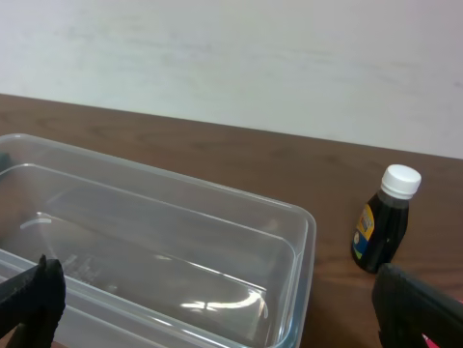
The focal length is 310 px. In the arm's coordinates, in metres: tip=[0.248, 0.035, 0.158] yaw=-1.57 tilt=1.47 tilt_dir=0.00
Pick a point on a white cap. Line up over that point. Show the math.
White cap: at (401, 181)
Spot straight below the gripper: below the picture
Offset right in the picture ≈ 0.163 m
Offset up in the picture ≈ 0.171 m
Picture right, in the arm's axes = (cos(yaw), sin(yaw)) = (cos(-1.57), sin(-1.57)) = (0.001, -1.000)
Picture up, in the arm's axes = (-sin(yaw), cos(yaw)) = (1.000, 0.001)
Move = offset right · picture right + offset up · picture up = 0.163 · (0.001, -1.000) + 0.171 · (1.000, 0.001) = (0.171, -0.163) m
New position = tip + move = (0.248, 0.035) + (0.171, -0.163) = (0.419, -0.128) m
Distance to move = √(0.171² + (-0.163)²) = 0.236 m
Lined up already (within 0.02 m)? 0.236 ≥ 0.02, so no
